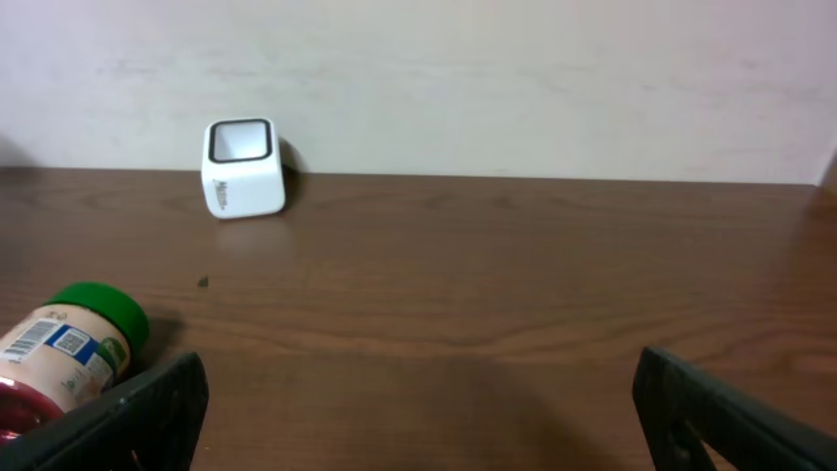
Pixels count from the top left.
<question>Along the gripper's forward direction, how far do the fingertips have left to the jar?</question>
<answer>12.3 centimetres.</answer>
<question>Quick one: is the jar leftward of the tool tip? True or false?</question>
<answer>True.</answer>
